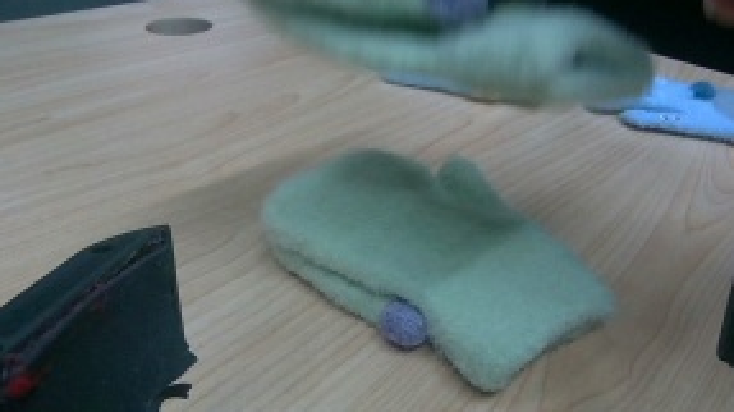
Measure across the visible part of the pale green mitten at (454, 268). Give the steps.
Actual size ≈ 10.5 cm
Edges: (312, 169), (557, 341)
Size in the image = sqrt((557 - 312)^2 + (341 - 169)^2) = 299 px
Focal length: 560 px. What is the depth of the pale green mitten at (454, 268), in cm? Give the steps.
Depth = focal length * actual size / size in the image = 560 * 10.5 / 299 = 19.7 cm
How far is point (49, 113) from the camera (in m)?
0.292
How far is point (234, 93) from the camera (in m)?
0.329
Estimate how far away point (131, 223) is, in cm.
21.7
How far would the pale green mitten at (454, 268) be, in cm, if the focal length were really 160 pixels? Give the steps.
Depth = focal length * actual size / size in the image = 160 * 10.5 / 299 = 5.6 cm
